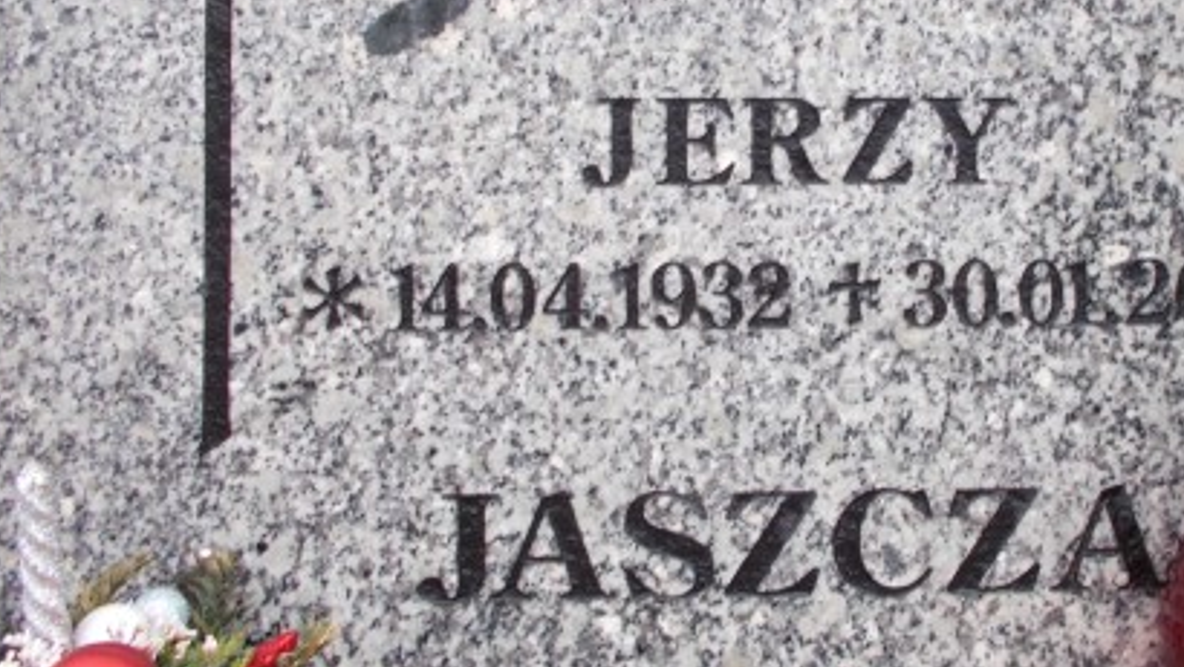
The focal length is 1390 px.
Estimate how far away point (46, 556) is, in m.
0.513
